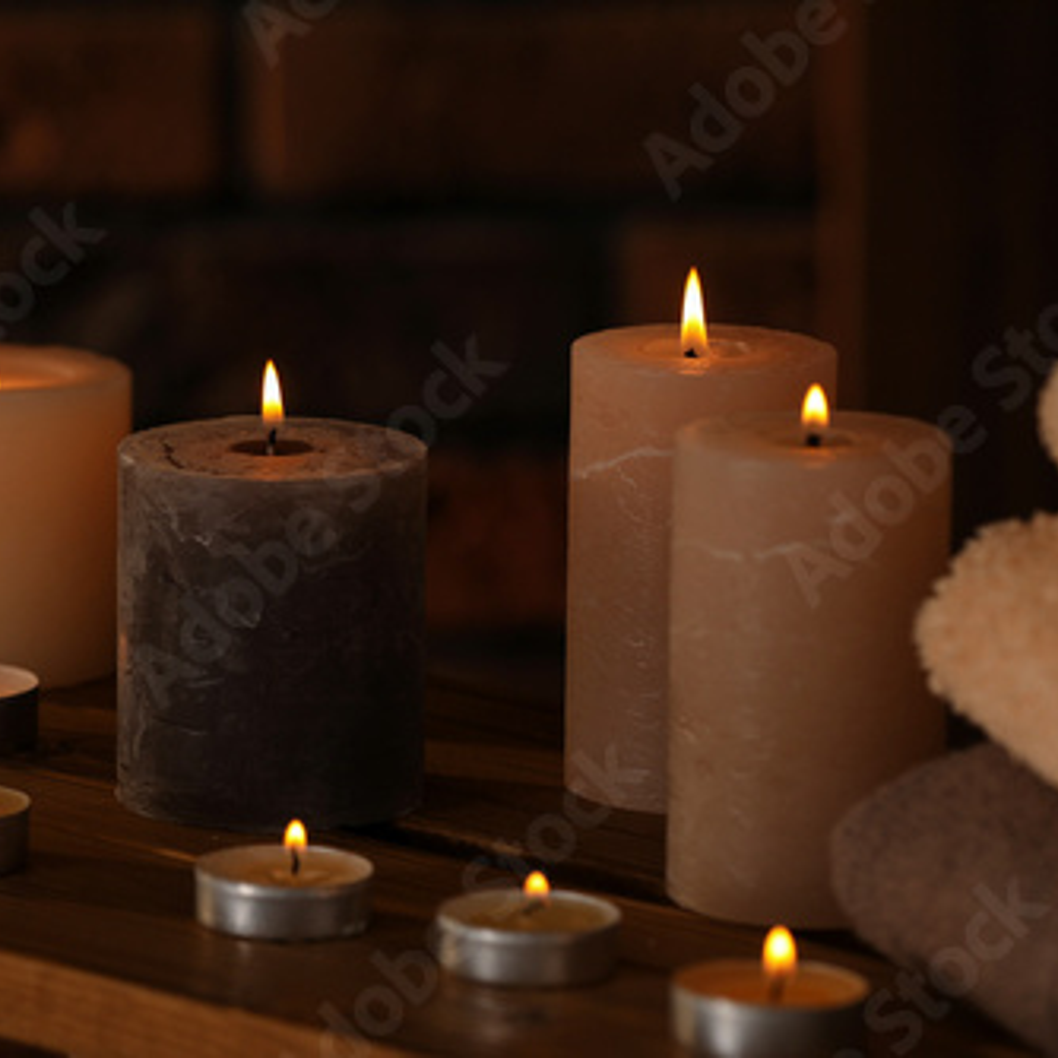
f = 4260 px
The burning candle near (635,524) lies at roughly 95.3 cm from the camera.
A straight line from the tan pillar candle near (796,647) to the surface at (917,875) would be 6.0 cm long.
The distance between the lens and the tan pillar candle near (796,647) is 87.8 cm.
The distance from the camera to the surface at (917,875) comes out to 84.3 cm.
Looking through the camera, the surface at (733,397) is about 94.2 cm away.
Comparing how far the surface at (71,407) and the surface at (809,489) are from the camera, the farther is the surface at (71,407).
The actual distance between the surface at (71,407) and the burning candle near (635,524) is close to 16.4 cm.
